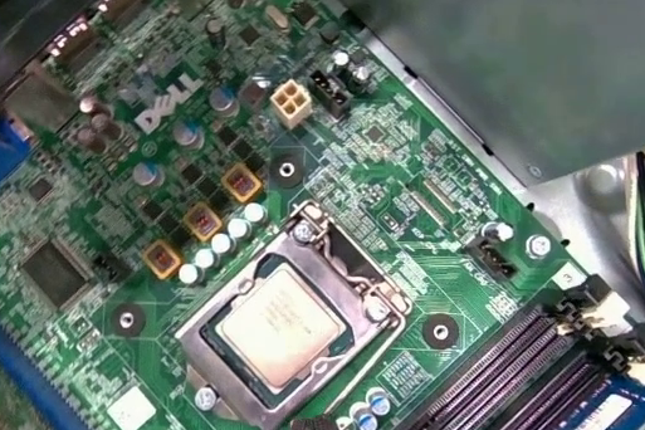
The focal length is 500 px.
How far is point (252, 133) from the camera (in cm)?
17.1
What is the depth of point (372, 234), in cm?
16.8
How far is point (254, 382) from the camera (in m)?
0.163
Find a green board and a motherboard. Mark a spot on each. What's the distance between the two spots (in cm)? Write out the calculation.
Green board: at (390, 174), depth ≈ 16.8 cm
Motherboard: at (216, 235), depth ≈ 16.2 cm
Gap in the image plane ≈ 6.1 cm
Depth gap = 16.8 - 16.2 = 0.6 cm
Distance = √(gap in the image plane² + depth gap²) = √(6.1² + 0.6²) = 6.1 cm
